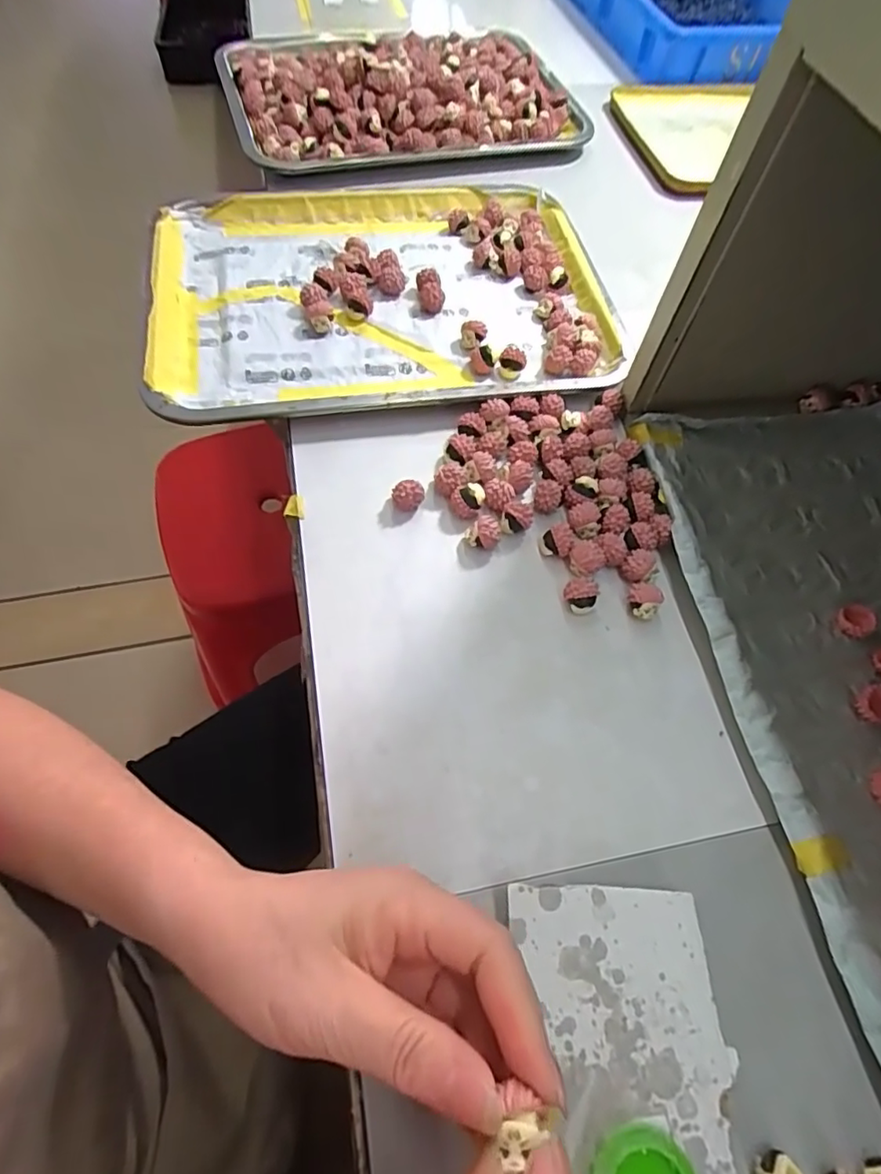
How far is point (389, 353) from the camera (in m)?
0.454
